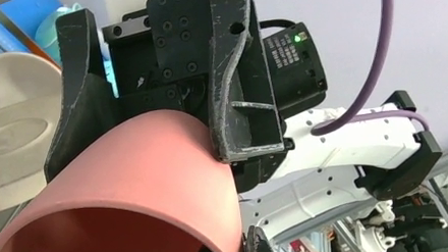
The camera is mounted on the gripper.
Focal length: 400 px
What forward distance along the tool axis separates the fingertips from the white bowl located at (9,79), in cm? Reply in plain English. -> 30.6 centimetres in the pointing direction.
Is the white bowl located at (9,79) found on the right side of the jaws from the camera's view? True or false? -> false
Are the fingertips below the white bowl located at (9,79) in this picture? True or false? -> True.
